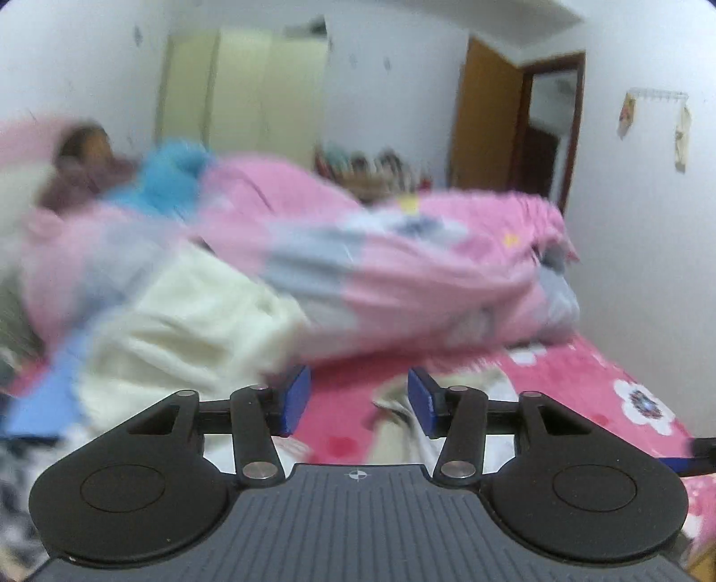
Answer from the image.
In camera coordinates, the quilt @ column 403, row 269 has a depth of 58.4 centimetres.
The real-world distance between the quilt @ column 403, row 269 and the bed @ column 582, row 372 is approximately 61.4 centimetres.
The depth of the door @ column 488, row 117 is 204.8 centimetres.
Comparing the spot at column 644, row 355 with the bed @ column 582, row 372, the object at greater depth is the spot at column 644, row 355.
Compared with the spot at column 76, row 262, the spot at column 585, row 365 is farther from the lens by 32.9 centimetres.
